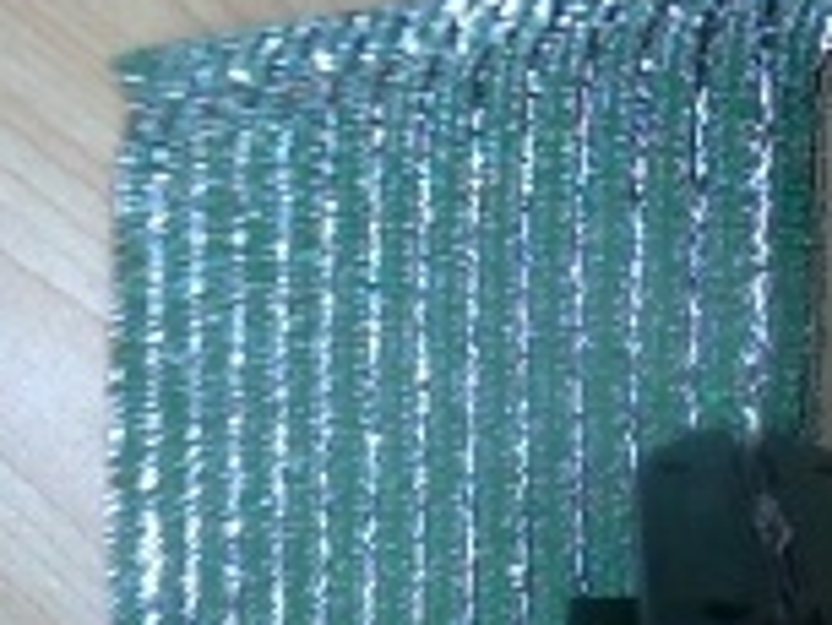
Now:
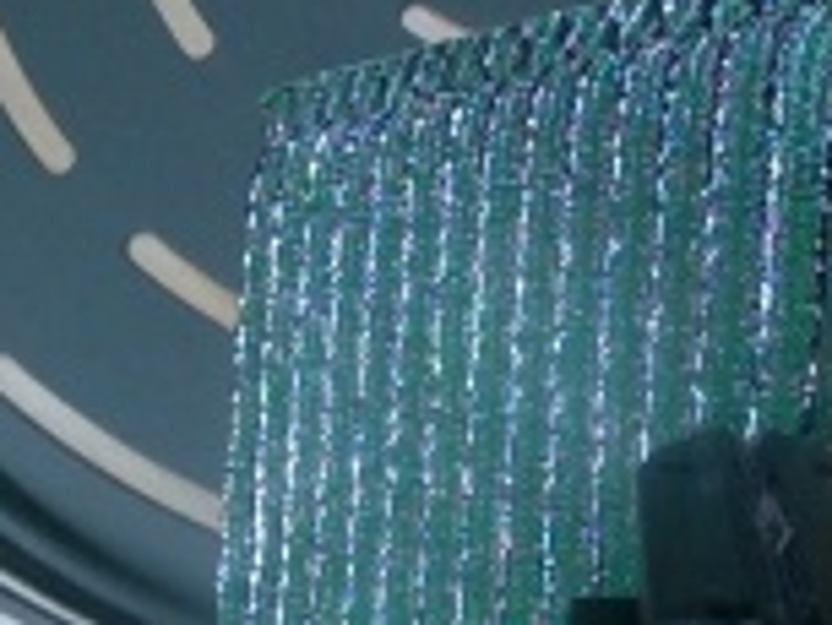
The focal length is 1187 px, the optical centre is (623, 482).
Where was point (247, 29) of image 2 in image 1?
out of view
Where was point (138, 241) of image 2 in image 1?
out of view
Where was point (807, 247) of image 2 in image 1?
moved
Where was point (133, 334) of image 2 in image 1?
out of view
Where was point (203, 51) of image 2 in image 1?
out of view
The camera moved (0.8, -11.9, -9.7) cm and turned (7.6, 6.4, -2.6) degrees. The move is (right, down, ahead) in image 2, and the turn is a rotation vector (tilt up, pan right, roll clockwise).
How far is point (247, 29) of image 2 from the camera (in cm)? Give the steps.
Match in image 1: out of view, so can't triangulate
Estimated depth ≈ 26.5 cm
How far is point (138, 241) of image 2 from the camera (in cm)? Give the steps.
Match in image 1: out of view, so can't triangulate
Estimated depth ≈ 25.8 cm
